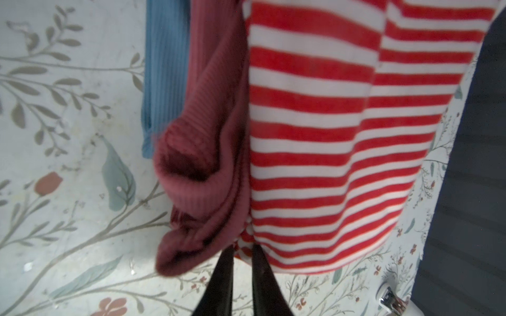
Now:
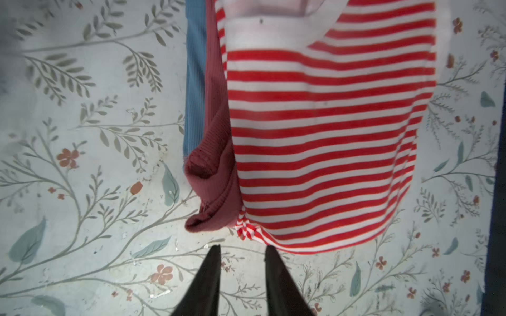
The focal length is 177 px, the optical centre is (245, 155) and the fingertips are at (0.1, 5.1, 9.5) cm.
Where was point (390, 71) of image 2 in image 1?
[458, 30]
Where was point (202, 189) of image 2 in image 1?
[193, 198]
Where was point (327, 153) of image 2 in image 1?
[371, 139]
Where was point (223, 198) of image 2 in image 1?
[228, 211]
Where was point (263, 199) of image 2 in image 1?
[291, 209]
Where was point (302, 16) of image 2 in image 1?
out of view
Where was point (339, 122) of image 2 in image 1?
[391, 96]
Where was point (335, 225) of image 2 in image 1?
[359, 233]
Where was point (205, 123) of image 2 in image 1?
[192, 73]
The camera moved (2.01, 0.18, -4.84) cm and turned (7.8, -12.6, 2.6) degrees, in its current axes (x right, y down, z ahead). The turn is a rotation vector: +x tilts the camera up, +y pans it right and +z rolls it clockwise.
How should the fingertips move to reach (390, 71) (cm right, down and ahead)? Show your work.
In image 1: (458, 30)
Lens distortion: small
Without the rotation = (458, 30) rotated by (-7.8, 12.6, -2.6) degrees = (546, 14)
Disparity in x = 546 − 390 = 156 px
Pixels from centre = 546 − 245 = 301 px
Depth = (focal length × move right − pixels from centre × move ahead) / disparity = (177 × 2.01 − 301 × (-4.84)) / 156 = (355.77 − (-1456.84)) / 156 = 1812.61 / 156 = 11.6 cm
Right of the camera ≈ 9.5 cm
Down from the camera ≈ -5.2 cm
From the fingertips = (right, down, depth) − fingertips = (9.5, -5.2, 11.6) − (0.1, 5.1, 9.5) = (9.4, -10.3, 2.1) cm
Between the fingers? no
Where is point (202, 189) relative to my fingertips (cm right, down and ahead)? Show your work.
In image 1: (193, 198)
Lens distortion: small
Without the rotation = (193, 198) rotated by (-7.8, 12.6, -2.6) degrees = (235, 224)
Disparity in y = 224 − 189 = 35 px
Pixels from centre = 224 − 155 = 69 px
Depth = (focal length × move down − pixels from centre × move ahead) / disparity = (177 × 0.18 − 69 × (-4.84)) / 35 = (31.86 − (-333.96)) / 35 = 365.82 / 35 = 10.5 cm
Right of the camera = (x − centre x) × depth / focal length = (202 − 245) × 10.5 / 177 = -2.6 cm
Down from the camera = (y − centre y) × depth / focal length = (189 − 155) × 10.5 / 177 = 2.0 cm
From the fingertips = (right, down, depth) − fingertips = (-2.6, 2.0, 10.5) − (0.1, 5.1, 9.5) = (-2.7, -3.1, 1.0) cm
Between the fingers? no
